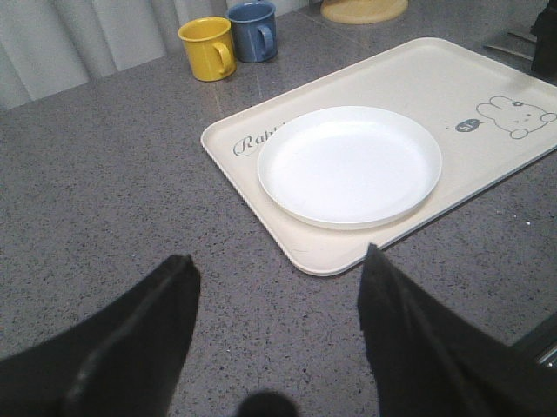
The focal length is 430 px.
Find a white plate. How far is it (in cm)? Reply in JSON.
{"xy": [349, 167], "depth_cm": 44.4}
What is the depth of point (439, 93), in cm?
52.6
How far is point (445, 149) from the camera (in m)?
0.449
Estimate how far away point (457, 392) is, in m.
0.070
